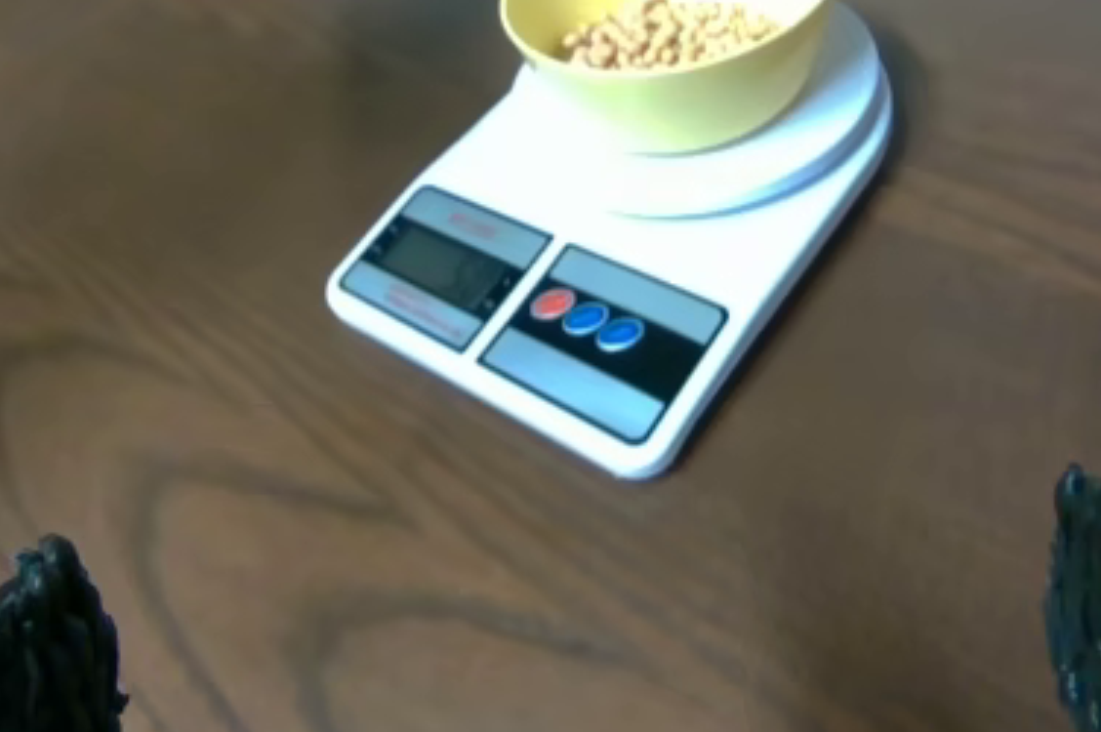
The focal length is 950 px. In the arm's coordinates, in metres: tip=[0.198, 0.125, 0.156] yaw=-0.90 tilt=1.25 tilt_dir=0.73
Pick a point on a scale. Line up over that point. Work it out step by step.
Scale: pixel (575, 270)
Spot straight below the gripper: below the image
Error right in the image ≈ -0.014 m
Error up in the image ≈ 0.198 m
Image right, in the arm's axes = (cos(yaw), sin(yaw)) = (cos(-0.90), sin(-0.90)) = (0.622, -0.783)
Image up, in the arm's axes = (-sin(yaw), cos(yaw)) = (0.783, 0.622)
Move = error right × image right + error up × image up = -0.014 × (0.622, -0.783) + 0.198 × (0.783, 0.622) = (0.146, 0.134) m
Target = tip + move = (0.198, 0.125) + (0.146, 0.134) = (0.344, 0.259) m
Distance to move = √(0.146² + 0.134²) = 0.198 m
Lined up before the move (within 0.02 m)? 0.198 ≥ 0.02, so no
